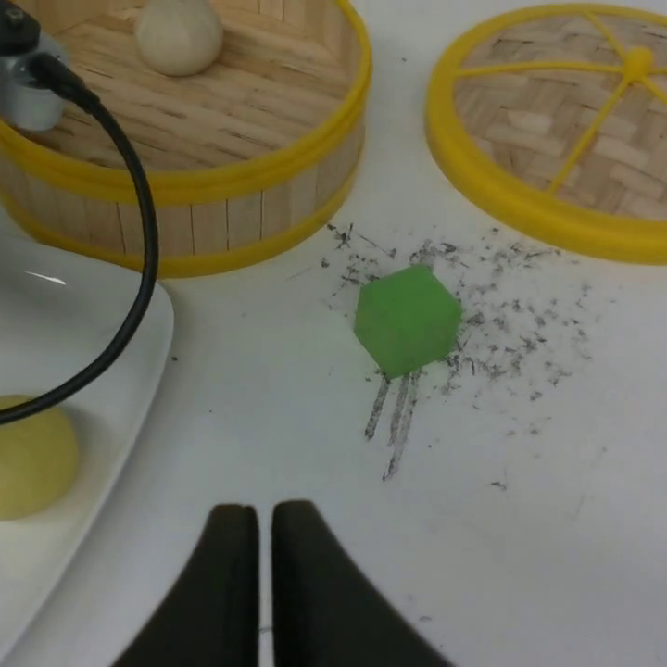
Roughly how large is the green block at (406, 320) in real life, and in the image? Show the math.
Real span ≈ 5.0 cm
Edges: (359, 341), (455, 299)
Apparent span = √((455 - 359)² + (341 - 299)²) = 105 px
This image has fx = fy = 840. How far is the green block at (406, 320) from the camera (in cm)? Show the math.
Distance from the camera = focal length · real span / apparent span = 840 · 5.0 / 105 = 40.0 cm
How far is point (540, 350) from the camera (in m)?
0.41
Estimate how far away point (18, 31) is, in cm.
27.0
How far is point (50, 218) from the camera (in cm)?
43.4
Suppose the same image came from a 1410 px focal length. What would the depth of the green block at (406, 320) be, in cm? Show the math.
Distance from the camera = focal length · real span / apparent span = 1410 · 5.0 / 105 = 67.1 cm
